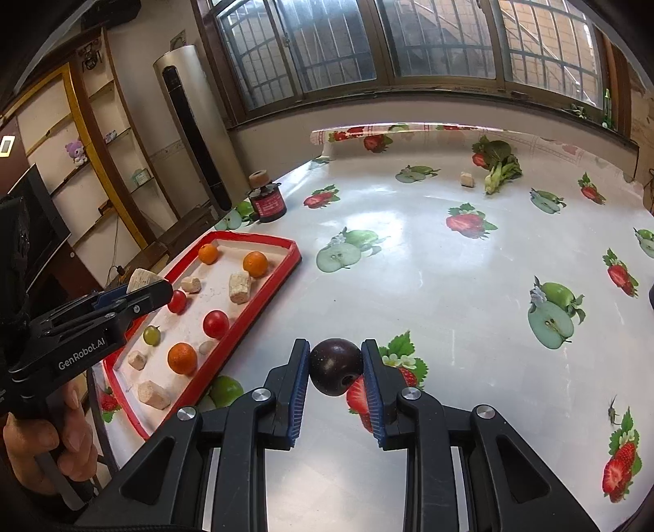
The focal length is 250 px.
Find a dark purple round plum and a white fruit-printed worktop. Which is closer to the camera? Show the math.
Dark purple round plum: pixel (335, 371), depth ≈ 11.1 cm
White fruit-printed worktop: pixel (429, 287), depth ≈ 25.2 cm
Comparison: 11.1 < 25.2
Answer: dark purple round plum
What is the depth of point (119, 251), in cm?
149.6
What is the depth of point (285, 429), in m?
0.067
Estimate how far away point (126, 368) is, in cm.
26.1
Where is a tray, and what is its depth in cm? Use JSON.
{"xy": [262, 303], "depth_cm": 27.5}
